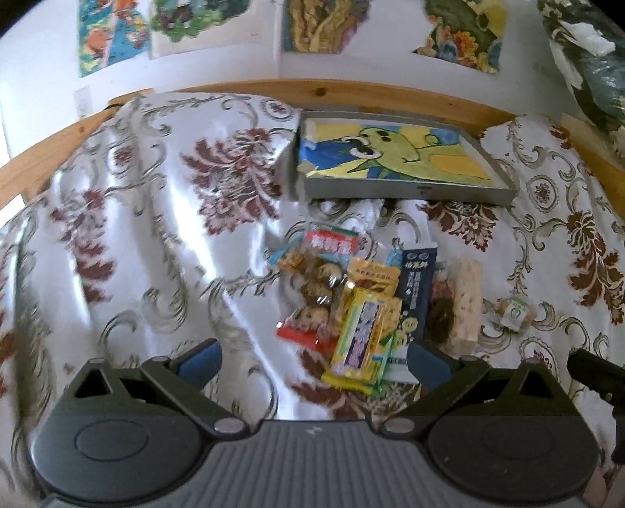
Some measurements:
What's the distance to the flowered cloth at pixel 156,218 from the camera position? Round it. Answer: About 28cm.
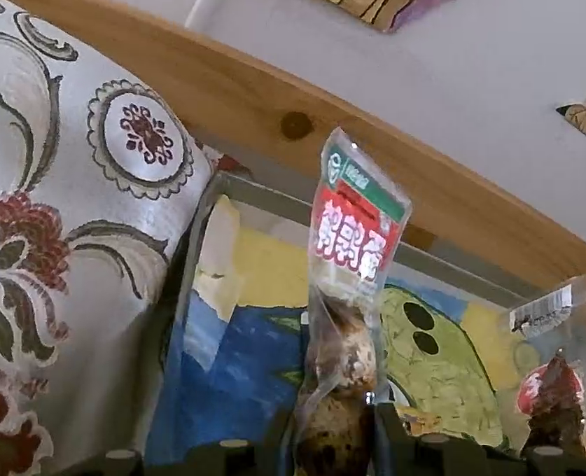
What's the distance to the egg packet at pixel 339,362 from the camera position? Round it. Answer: About 14cm.
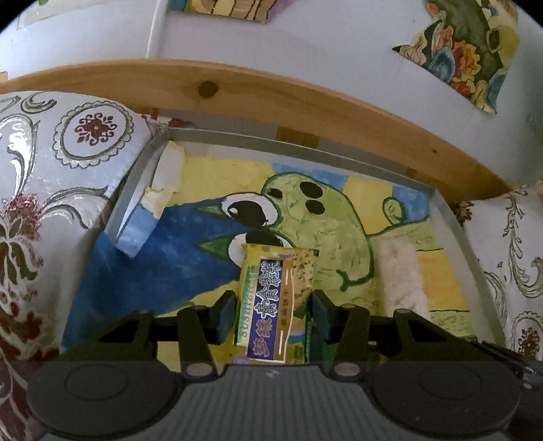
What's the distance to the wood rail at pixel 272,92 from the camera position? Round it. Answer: About 23cm.
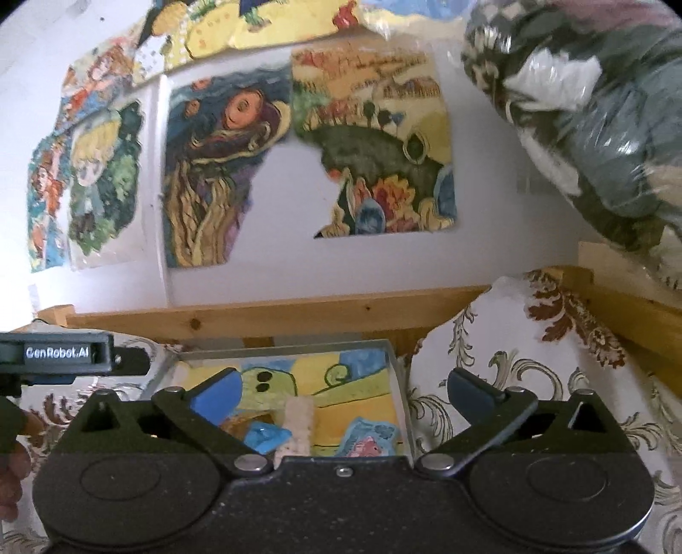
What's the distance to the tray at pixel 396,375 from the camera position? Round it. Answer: About 40cm.
